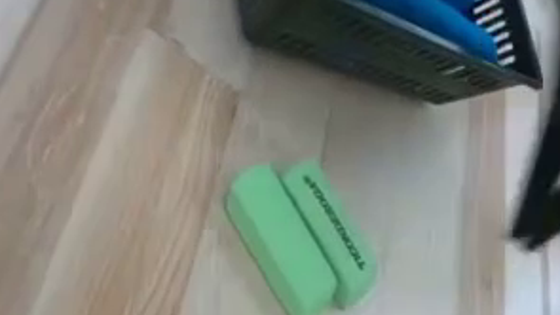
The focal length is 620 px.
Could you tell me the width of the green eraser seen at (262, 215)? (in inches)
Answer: 0.9 in.
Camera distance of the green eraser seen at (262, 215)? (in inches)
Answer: 8.7 in.
